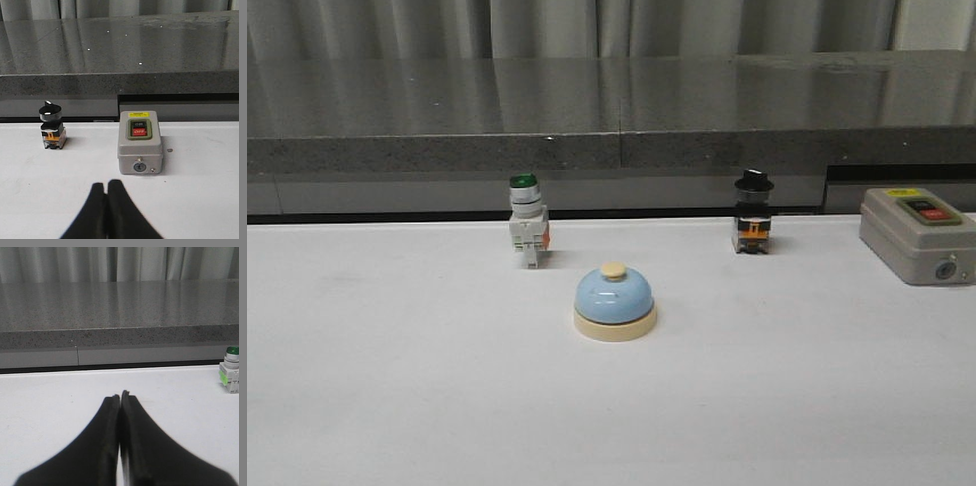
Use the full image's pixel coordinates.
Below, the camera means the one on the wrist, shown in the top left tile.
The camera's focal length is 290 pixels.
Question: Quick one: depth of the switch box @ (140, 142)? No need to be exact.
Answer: About 15 inches

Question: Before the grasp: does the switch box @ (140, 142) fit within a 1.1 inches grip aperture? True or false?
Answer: False

